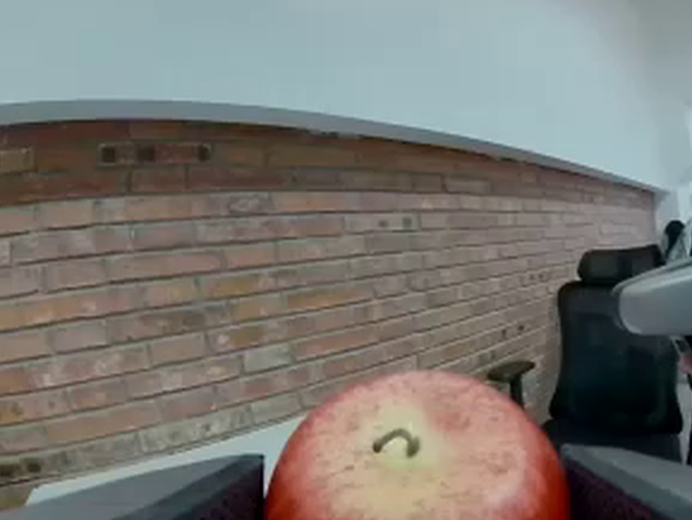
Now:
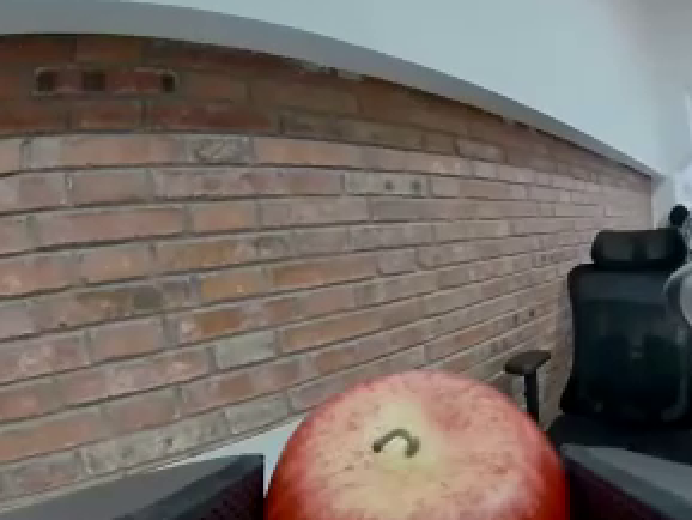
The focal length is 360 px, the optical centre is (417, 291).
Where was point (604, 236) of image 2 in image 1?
[591, 255]
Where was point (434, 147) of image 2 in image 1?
[423, 187]
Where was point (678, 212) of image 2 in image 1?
[673, 226]
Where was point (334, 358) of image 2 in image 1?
[338, 364]
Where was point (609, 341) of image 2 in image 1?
[598, 351]
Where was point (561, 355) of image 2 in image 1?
[550, 366]
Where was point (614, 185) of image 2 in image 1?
[610, 204]
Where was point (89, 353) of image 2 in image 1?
[149, 359]
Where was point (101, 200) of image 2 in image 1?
[158, 245]
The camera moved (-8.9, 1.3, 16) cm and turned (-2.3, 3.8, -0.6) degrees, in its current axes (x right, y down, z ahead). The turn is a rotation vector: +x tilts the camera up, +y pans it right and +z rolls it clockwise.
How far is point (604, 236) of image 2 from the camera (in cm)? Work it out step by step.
Same point in image 1: (591, 255)
Lens distortion: too large to triangulate
Depth by eye ≈ 129.1 cm
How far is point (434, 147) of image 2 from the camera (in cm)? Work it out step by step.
Same point in image 1: (423, 187)
Lens distortion: small
With the camera's turn undone = (423, 187) rotated by (2.3, -3.8, 0.6) degrees = (400, 171)
Parallax in x = 400 − 434 = -34 px
Pixels from centre = 400 − 417 = -17 px
Depth = (focal length × move right − pixels from centre × move ahead) / parallax = (360 × (-8.9) − (-17) × 16) / (-34) = (-3204 − (-272)) / (-34) = -2932 / (-34) = 86.2 cm
